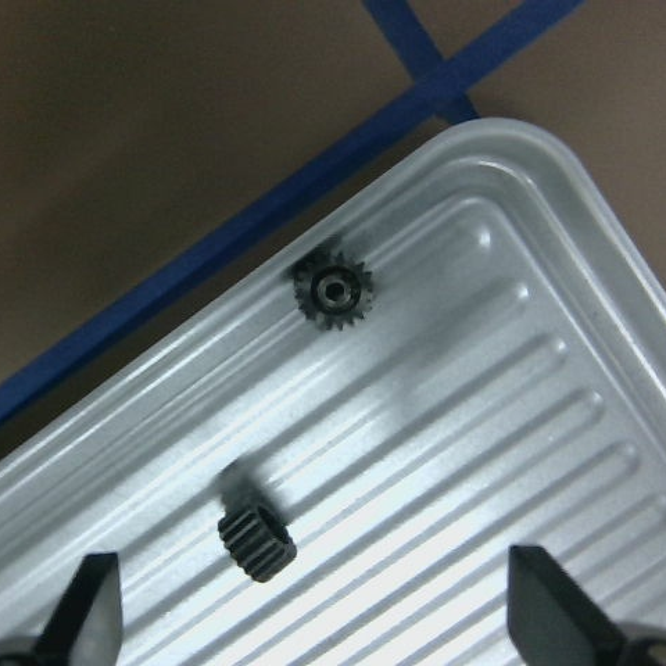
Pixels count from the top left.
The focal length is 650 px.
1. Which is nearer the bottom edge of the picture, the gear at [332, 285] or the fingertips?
The fingertips are nearer the bottom of the picture than the gear at [332, 285].
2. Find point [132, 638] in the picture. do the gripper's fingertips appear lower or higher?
In the picture, the gripper's fingertips appear higher than point [132, 638].
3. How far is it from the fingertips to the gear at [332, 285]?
Estimated at 7.2 centimetres.
